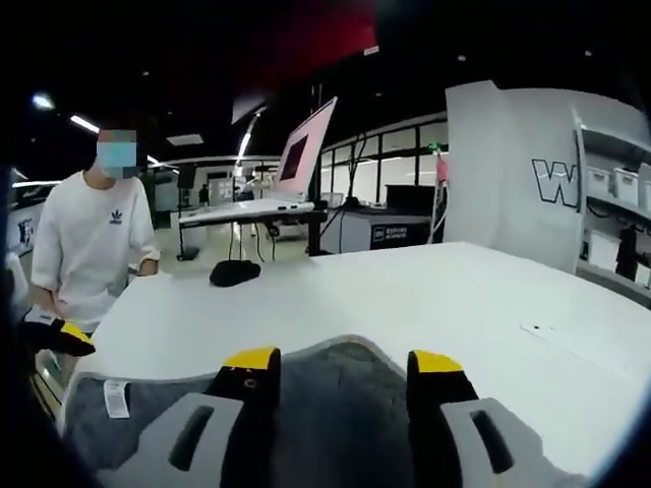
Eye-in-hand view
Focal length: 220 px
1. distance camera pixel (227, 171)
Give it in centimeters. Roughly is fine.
~501 cm
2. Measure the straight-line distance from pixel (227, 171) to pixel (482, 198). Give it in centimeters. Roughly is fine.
~577 cm
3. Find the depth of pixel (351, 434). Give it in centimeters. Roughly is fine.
~11 cm
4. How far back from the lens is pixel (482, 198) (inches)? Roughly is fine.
~77 in
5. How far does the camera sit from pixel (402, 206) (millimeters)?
~3086 mm
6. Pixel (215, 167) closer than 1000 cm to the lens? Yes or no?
Yes
